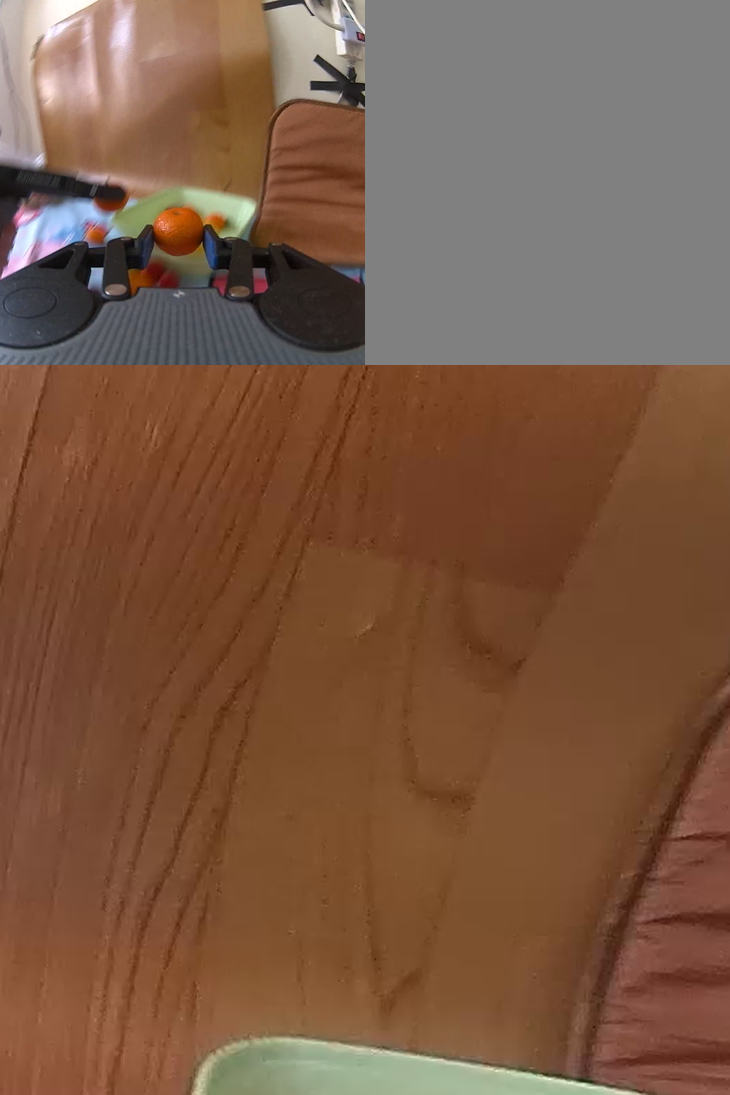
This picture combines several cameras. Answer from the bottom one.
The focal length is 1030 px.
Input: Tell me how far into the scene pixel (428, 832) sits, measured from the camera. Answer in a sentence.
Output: From the lens, pixel (428, 832) is about 15.3 inches away.
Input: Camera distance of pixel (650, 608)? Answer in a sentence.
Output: Pixel (650, 608) sits 14.5 inches from the camera.
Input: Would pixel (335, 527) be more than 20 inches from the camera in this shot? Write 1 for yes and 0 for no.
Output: 0
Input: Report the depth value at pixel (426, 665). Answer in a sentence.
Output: Relative to the camera, pixel (426, 665) sits at a depth of 14.2 inches.
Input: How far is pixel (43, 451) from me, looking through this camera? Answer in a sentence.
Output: The depth of pixel (43, 451) is 11.7 inches.
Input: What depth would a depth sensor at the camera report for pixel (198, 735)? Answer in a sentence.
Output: The distance between the camera and pixel (198, 735) comes out to 13.7 inches.
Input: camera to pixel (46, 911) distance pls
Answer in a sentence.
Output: The distance from the camera to pixel (46, 911) is 13.9 inches.
